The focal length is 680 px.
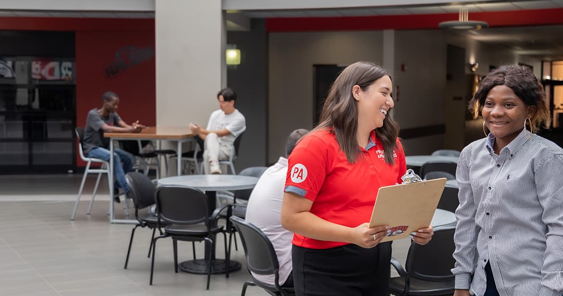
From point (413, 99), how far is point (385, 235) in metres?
12.6

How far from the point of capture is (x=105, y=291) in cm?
533

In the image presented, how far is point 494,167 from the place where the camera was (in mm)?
2281

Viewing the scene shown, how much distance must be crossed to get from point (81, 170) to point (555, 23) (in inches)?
364

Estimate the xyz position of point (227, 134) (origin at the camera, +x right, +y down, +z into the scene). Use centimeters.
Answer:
(-69, -17, 866)

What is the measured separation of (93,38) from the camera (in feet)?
44.6

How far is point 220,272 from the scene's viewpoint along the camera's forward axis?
5895 millimetres

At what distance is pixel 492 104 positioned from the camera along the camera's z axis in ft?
7.45

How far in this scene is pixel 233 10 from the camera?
375 inches

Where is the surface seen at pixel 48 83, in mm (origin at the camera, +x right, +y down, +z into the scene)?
(-4631, -1289, 13560)

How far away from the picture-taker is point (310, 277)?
2339 mm

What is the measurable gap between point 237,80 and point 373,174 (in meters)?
11.8

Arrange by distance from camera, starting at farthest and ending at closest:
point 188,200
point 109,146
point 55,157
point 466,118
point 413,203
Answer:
point 466,118 → point 55,157 → point 109,146 → point 188,200 → point 413,203

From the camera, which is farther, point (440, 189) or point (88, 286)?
point (88, 286)

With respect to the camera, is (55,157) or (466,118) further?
(466,118)

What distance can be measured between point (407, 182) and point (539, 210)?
427mm

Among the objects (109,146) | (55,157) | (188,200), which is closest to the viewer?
(188,200)

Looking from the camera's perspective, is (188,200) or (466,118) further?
(466,118)

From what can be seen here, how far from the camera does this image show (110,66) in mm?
13650

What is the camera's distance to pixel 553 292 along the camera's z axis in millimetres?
2109

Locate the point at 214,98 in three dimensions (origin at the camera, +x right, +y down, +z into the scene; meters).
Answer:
(-0.94, -0.69, 9.52)

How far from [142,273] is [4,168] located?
8842mm

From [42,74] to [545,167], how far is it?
1277 centimetres
